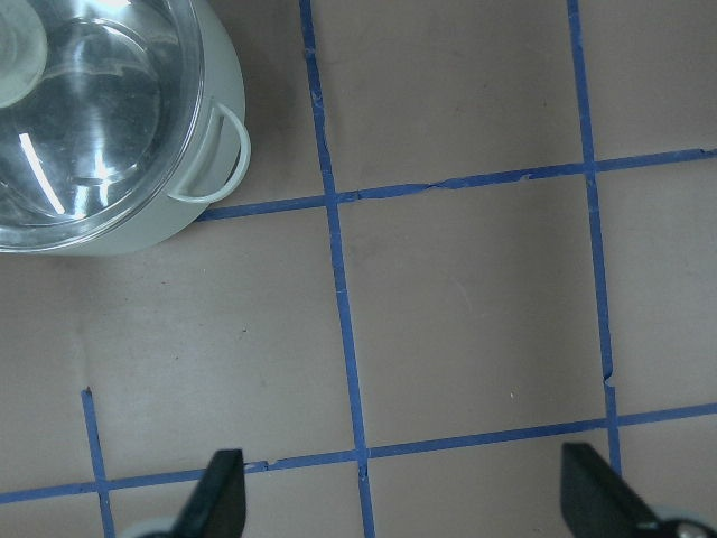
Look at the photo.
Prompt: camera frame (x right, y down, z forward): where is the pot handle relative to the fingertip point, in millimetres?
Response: (-108, -163, 188)

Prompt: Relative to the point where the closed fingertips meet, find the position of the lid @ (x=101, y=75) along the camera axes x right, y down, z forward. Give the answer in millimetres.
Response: (-230, -217, 268)

